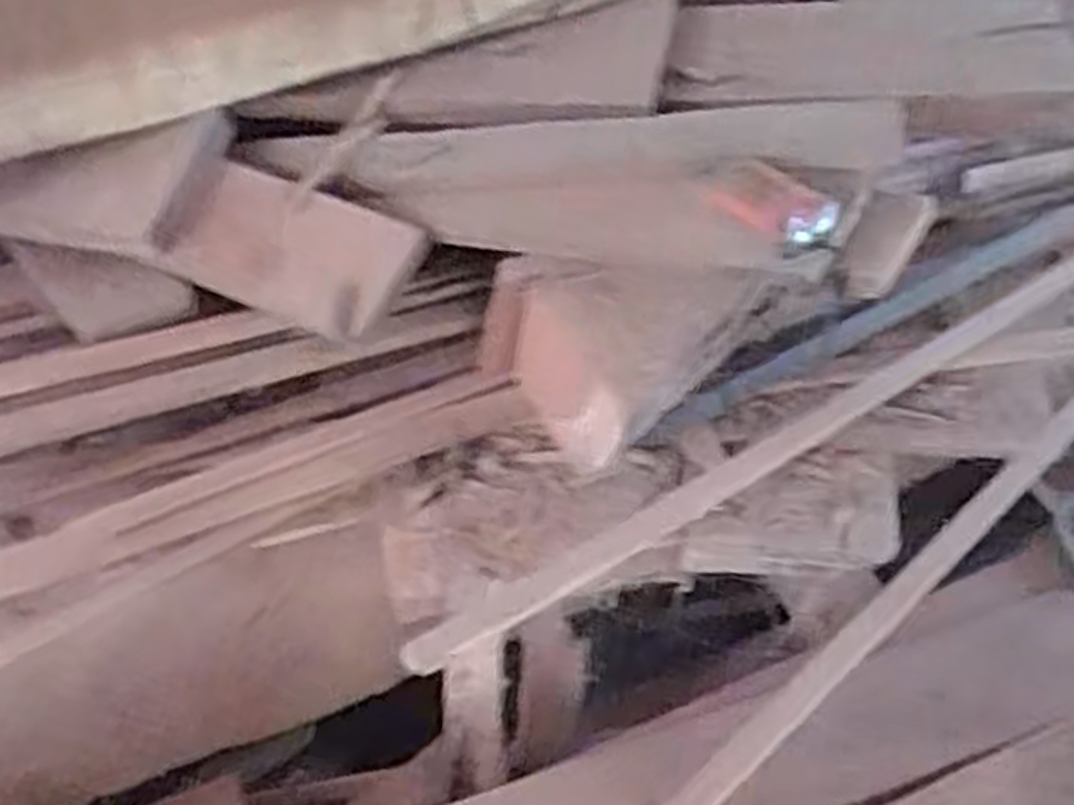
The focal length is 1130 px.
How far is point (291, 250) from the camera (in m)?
1.531
